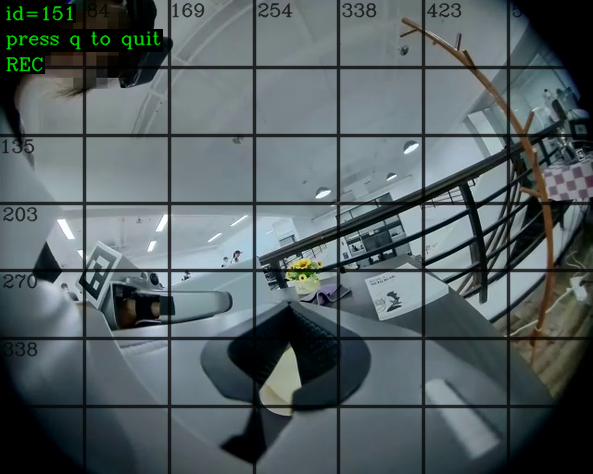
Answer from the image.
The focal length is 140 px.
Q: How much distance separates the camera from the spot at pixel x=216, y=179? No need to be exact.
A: 2.6 metres
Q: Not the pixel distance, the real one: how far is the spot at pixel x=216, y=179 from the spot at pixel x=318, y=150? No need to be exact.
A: 2.7 metres
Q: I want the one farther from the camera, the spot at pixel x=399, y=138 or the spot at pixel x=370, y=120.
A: the spot at pixel x=399, y=138
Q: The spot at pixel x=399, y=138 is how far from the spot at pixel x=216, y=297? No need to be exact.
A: 5.6 metres
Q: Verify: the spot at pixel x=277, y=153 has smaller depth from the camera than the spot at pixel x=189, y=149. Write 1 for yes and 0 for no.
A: 0
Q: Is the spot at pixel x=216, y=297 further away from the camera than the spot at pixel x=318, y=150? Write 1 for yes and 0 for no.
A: 0
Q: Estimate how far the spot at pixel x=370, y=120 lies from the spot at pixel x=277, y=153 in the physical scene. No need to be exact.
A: 2.6 metres
